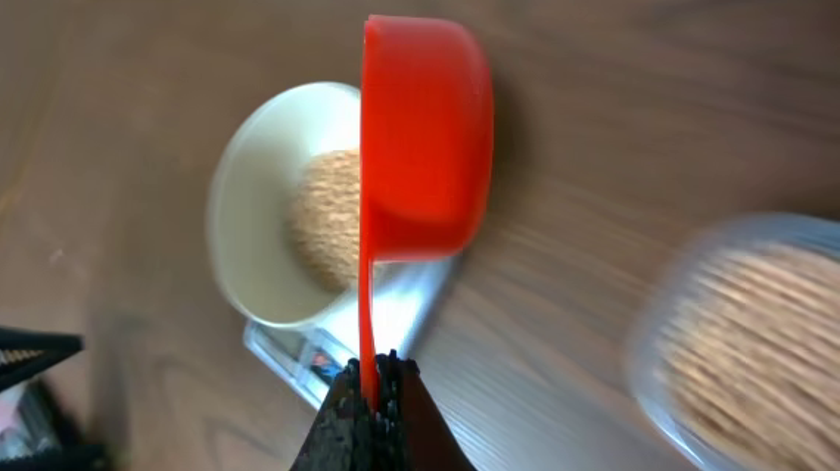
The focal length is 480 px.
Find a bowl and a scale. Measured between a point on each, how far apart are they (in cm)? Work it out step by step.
Bowl: at (301, 127), depth ≈ 35.7 cm
Scale: at (307, 353), depth ≈ 40.1 cm
Difference across the image ≈ 18.0 cm
Depth difference = 40.1 − 35.7 = 4.4 cm
Distance = √(difference across the image² + depth difference²) = √(18.0² + 4.4²) = 18.5 cm
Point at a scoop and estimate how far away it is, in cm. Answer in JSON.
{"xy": [425, 69], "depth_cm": 10.1}
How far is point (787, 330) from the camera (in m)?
0.20
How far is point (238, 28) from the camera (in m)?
0.56
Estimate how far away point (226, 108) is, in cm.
55.2
